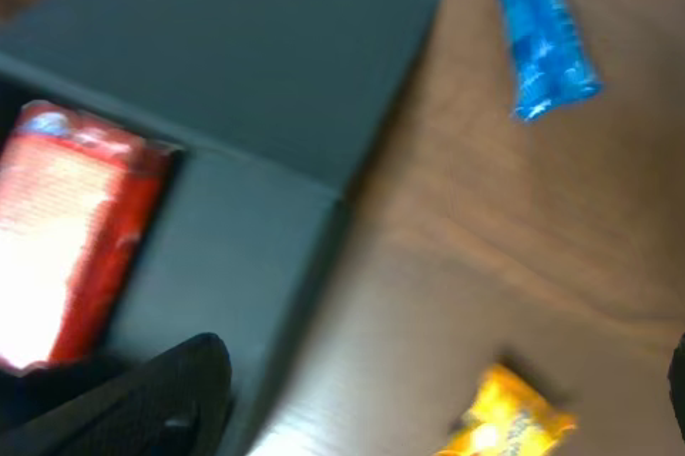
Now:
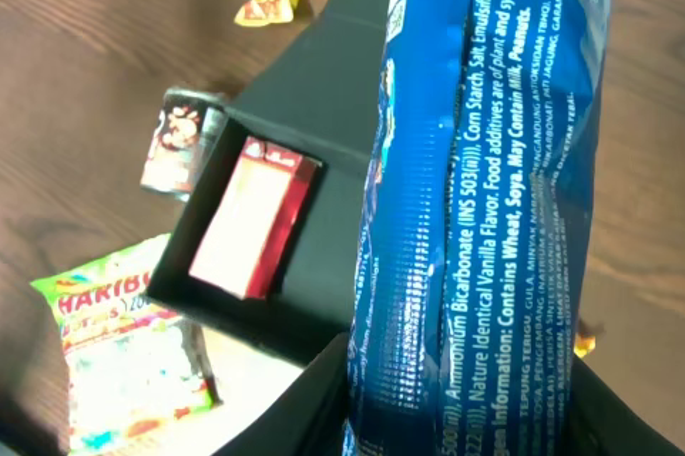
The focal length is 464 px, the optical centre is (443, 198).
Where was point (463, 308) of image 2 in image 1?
moved
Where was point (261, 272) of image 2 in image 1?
[76, 323]
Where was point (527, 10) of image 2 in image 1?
moved
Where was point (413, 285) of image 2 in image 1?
moved
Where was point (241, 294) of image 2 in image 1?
[36, 363]
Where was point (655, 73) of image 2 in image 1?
[672, 43]
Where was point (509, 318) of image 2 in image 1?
moved
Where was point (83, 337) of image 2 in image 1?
out of view
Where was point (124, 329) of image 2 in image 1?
out of view
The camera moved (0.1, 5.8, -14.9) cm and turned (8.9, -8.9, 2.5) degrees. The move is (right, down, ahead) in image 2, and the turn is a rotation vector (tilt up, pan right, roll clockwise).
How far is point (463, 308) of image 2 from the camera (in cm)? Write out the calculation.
Match in image 1: it moved, so can't triangulate
Depth by eye ≈ 6.8 cm
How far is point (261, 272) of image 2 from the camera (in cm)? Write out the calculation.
Match in image 1: (76, 323)
Lens distortion: small
With the camera's turn undone = (76, 323) rotated by (-8.9, 8.9, -2.5) degrees = (172, 401)
Disparity in y = 401 - 272 = 129 px
Pixels from centre = 401 - 198 = 203 px
Depth = (focal length * move down - pixels from centre * move ahead) / disparity = (464 * 5.8 - 203 * (-14.9)) / 129 = (2691.2 - (-3024.7)) / 129 = 5715.9 / 129 = 44.3 cm
